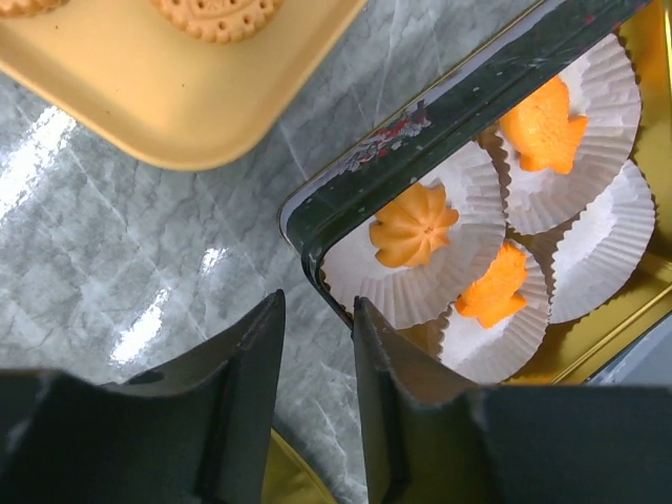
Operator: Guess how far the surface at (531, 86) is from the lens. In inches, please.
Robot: About 5 inches.
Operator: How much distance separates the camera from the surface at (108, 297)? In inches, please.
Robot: About 7 inches.
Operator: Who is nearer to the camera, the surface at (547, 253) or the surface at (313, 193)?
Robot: The surface at (313, 193).
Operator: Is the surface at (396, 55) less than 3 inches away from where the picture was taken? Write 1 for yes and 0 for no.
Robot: 0
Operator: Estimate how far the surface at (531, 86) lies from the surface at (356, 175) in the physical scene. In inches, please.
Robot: About 3 inches.
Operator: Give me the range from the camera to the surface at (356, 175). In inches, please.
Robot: About 6 inches.
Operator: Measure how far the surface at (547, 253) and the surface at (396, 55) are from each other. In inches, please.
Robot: About 5 inches.
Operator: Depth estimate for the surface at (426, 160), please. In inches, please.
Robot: About 5 inches.
